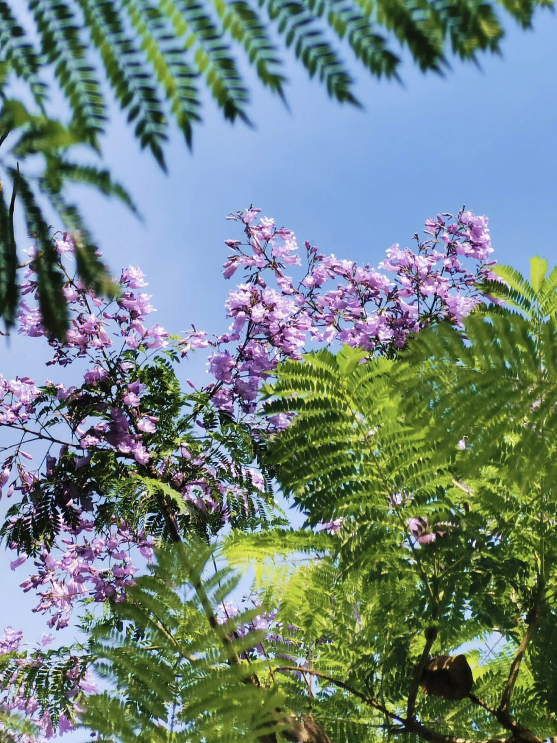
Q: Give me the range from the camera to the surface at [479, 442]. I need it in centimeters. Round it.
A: 96 cm.
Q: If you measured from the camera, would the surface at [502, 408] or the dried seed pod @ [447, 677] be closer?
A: The surface at [502, 408].
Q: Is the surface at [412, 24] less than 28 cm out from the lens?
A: No.
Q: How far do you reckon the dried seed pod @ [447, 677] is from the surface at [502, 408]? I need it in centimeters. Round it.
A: 33 cm.
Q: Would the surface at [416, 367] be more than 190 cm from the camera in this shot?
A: No.
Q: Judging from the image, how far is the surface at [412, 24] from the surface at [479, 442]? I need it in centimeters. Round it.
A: 41 cm.
